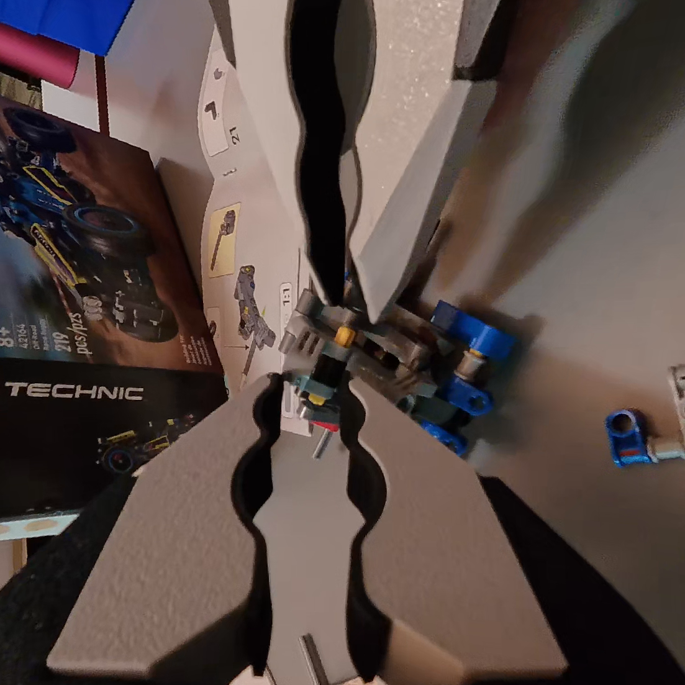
The point at (183, 518) is at a depth of 81 millimeters.
The distance from the camera to the point at (506, 263) comes out to 175 millimeters.
The point at (305, 404) and the point at (30, 590) differ in depth, and the closer of them is the point at (30, 590).
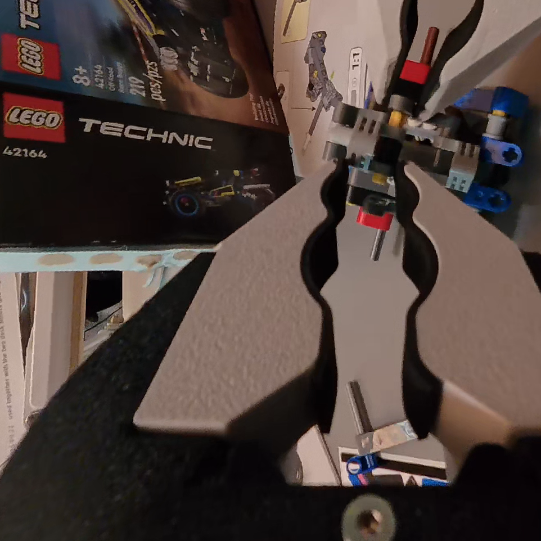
The point at (293, 226) is at a depth of 105 millimeters.
The distance from the camera to the point at (134, 414) comes out to 74 millimeters.
The point at (204, 212) and the point at (486, 287) differ in depth, and the closer of them is the point at (486, 287).
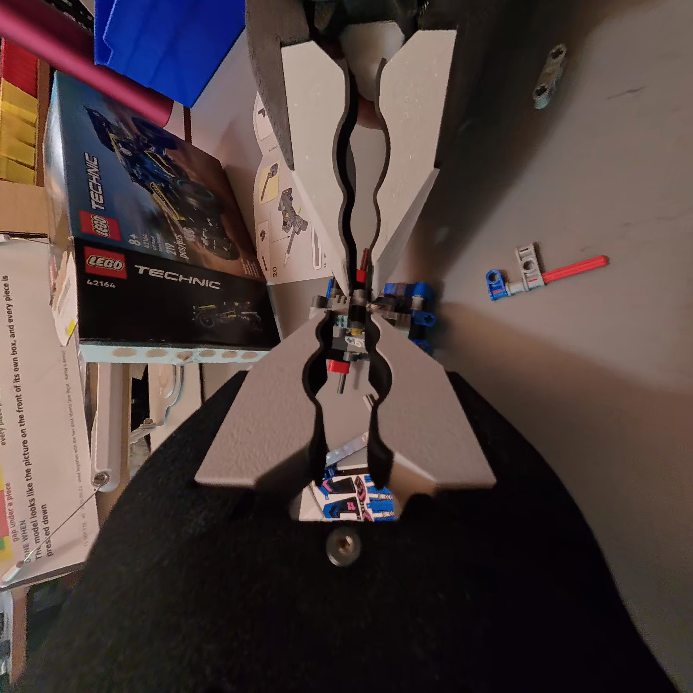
The point at (409, 67) is at a depth of 106 millimeters.
The distance from the camera to the point at (382, 567) comes out to 47 millimeters.
The point at (510, 138) and the point at (15, 311) differ in depth, and the closer of them is the point at (510, 138).
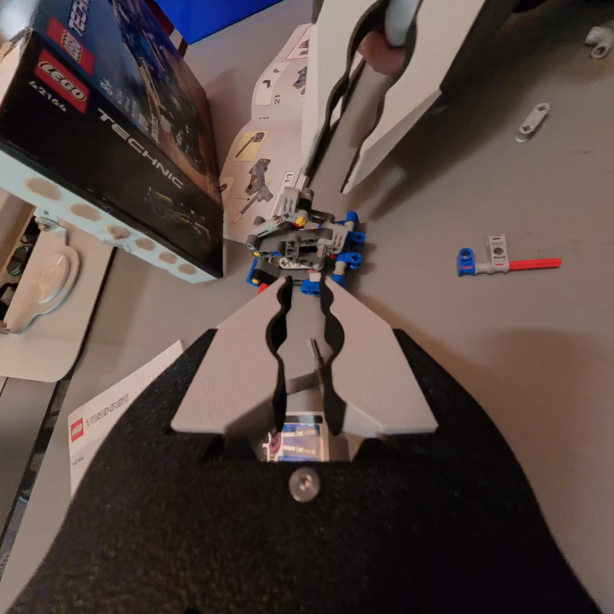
The point at (473, 291) is at a depth of 153 millimeters.
The distance from the camera to the point at (471, 220) comes out to 165 millimeters.
The point at (434, 413) and the point at (527, 124) differ in depth, and the closer of them is the point at (434, 413).
